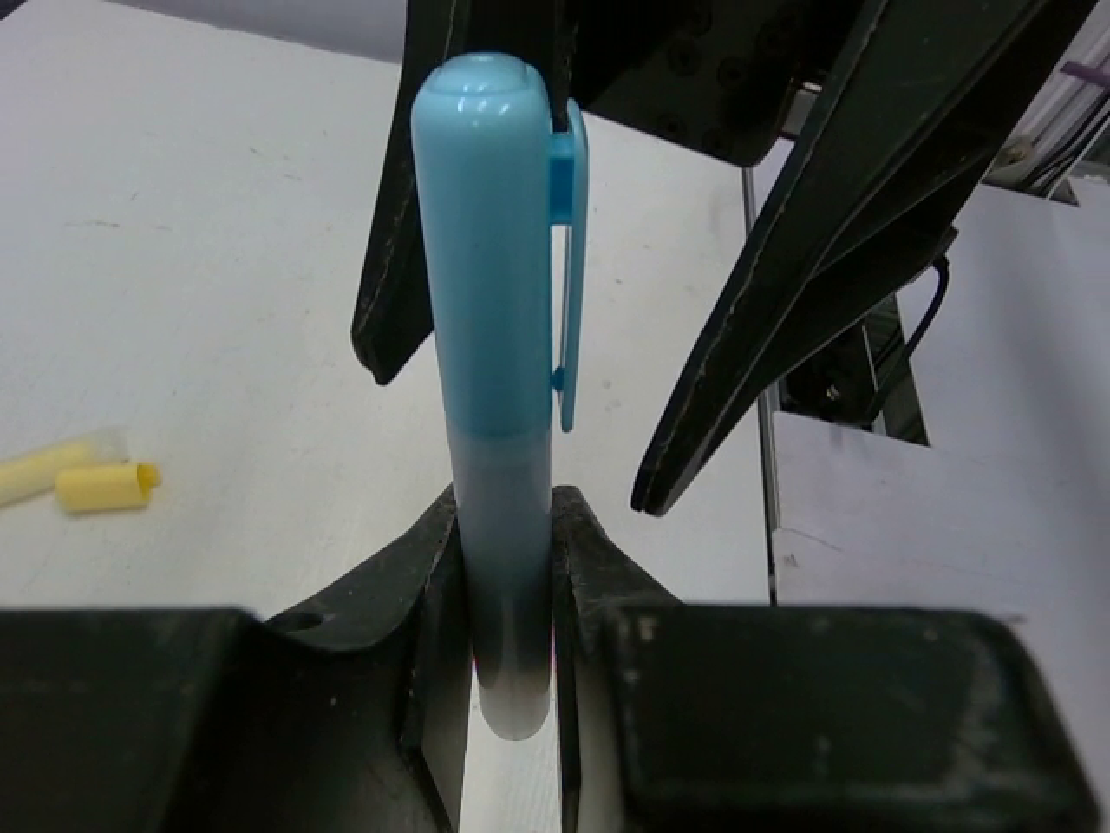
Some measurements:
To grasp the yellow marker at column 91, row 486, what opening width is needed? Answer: 0.023 m
